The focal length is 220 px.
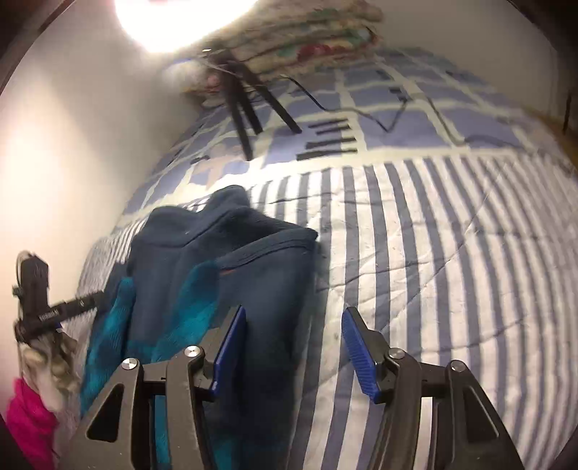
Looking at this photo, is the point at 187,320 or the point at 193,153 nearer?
the point at 187,320

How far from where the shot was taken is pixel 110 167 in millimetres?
454

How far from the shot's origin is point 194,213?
25.2 cm

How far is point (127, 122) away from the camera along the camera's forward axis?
0.47m

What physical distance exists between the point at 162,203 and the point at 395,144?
0.39 metres

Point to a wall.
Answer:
(65,144)

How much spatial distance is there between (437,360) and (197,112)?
998 millimetres

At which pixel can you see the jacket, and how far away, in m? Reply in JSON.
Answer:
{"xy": [231, 274], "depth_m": 0.151}

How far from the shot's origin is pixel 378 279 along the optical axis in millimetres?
144

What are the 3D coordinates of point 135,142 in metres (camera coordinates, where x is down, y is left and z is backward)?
(-0.339, 0.483, -0.517)

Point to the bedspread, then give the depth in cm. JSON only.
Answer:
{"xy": [451, 274], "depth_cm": 12.4}

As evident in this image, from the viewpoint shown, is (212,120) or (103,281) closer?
(103,281)

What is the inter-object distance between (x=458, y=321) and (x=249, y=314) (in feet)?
0.44

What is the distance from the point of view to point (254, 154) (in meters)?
0.33

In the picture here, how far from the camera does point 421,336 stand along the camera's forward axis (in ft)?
0.37

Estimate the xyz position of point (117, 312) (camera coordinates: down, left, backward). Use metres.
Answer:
(0.072, 0.202, -0.197)

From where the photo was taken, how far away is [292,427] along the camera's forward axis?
0.11 metres

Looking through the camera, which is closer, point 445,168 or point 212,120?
point 445,168

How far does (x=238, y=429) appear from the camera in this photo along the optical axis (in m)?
0.09

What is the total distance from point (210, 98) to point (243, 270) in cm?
84.1

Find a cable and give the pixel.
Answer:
(361, 113)
